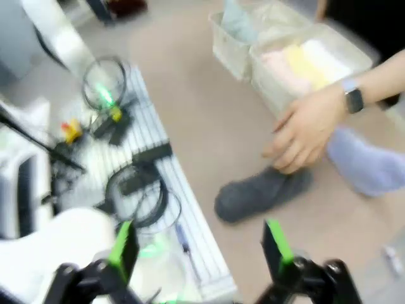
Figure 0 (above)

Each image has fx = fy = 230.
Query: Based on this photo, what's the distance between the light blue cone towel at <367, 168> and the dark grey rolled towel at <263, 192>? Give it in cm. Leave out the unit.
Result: 21.8
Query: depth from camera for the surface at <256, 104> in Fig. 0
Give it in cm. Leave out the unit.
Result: 61.1
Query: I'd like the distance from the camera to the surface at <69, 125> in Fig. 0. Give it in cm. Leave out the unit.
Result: 84.8
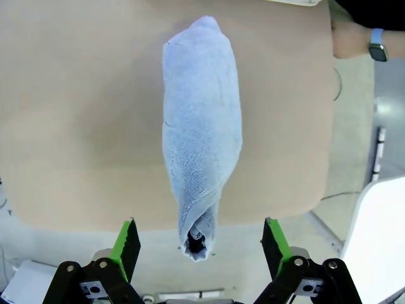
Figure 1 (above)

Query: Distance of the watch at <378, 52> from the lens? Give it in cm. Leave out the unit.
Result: 25.7
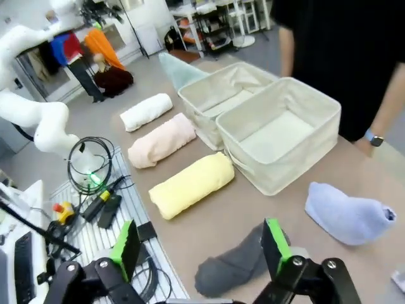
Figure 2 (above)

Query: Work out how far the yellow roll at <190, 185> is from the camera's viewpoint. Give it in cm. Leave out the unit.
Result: 57.1
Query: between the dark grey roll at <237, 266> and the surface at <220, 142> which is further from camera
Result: surface at <220, 142>
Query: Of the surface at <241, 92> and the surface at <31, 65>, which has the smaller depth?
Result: surface at <241, 92>
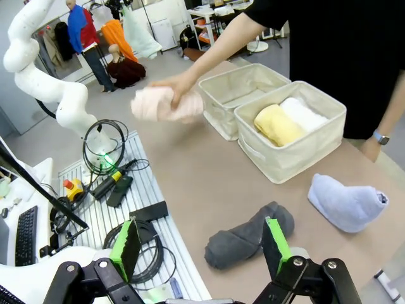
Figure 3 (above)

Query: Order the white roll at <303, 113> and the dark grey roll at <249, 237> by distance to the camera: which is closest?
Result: dark grey roll
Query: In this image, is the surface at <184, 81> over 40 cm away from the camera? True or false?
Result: True
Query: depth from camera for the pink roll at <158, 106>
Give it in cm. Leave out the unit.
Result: 68.2
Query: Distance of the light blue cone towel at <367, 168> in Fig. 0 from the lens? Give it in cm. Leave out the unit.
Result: 36.7
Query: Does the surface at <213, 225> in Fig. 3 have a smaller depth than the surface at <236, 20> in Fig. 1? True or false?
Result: False
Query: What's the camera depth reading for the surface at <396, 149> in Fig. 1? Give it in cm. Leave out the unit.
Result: 141.3
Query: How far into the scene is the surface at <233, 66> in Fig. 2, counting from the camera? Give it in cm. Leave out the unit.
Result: 80.1
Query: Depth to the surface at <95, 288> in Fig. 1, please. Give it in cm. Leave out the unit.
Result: 8.8
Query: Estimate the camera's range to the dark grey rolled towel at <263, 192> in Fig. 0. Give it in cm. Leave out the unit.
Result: 43.0
